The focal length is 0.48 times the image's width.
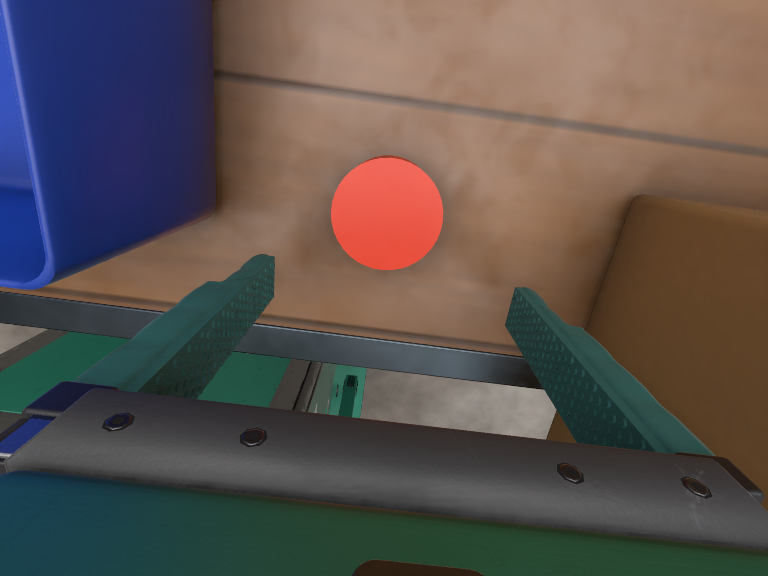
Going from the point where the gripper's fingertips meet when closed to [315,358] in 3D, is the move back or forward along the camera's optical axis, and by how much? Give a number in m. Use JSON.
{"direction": "forward", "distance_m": 0.055}

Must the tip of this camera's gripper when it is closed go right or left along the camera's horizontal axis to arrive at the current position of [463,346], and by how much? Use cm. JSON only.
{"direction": "right", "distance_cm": 4.9}

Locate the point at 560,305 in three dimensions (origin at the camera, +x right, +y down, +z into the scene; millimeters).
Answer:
(114, 11, 247)

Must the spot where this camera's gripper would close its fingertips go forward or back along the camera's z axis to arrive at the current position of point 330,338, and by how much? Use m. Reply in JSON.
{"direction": "forward", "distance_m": 0.049}

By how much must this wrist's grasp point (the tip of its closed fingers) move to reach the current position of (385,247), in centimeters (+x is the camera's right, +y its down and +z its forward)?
(-0.4, -2.3, -1.2)

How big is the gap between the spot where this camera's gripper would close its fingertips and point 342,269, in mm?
47

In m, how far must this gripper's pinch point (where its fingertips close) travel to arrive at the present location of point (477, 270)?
0.063

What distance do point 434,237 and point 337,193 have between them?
53mm

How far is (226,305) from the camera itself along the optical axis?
0.143 meters

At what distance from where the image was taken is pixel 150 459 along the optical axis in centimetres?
6.2

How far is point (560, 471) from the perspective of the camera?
2.77 inches

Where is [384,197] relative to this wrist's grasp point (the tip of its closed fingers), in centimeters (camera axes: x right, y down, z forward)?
(-0.5, -4.6, -2.1)

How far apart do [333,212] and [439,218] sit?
53 mm

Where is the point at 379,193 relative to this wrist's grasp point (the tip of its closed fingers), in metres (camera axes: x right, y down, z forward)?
(-0.007, -0.048, -0.022)

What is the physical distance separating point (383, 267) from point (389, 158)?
0.054 m

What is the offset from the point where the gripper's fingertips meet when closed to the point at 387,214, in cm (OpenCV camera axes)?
(-0.3, -3.9, -1.8)

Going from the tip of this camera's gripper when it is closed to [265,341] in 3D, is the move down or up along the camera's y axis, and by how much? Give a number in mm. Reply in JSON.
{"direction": "down", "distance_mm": 34}

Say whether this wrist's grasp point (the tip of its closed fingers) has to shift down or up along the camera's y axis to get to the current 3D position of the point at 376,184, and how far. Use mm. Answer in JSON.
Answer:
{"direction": "up", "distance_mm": 52}

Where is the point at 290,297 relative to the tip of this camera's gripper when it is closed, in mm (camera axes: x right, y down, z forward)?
(-66, 4, 40)

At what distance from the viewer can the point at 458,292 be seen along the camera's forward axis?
0.245 meters
